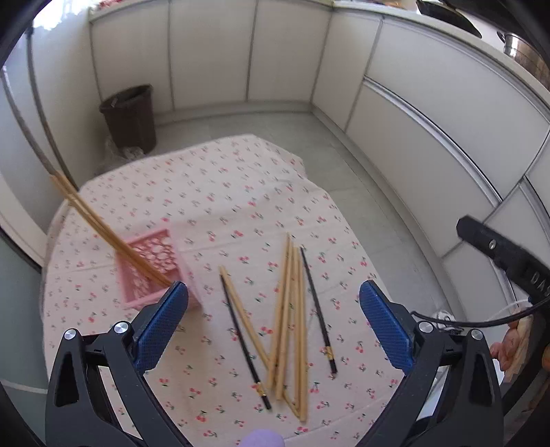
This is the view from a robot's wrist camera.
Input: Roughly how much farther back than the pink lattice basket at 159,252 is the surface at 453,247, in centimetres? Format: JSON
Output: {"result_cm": 28.0}
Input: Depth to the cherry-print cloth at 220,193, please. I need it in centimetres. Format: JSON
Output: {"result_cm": 37.4}
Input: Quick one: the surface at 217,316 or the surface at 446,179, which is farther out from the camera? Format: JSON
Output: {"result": "surface at 446,179"}
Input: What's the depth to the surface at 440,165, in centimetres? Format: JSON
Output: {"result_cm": 51.2}
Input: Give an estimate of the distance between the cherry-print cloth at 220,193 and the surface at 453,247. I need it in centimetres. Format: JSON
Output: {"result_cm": 71.7}
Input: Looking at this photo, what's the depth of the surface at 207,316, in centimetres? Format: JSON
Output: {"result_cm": 25.6}
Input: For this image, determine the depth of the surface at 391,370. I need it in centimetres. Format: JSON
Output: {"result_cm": 22.7}
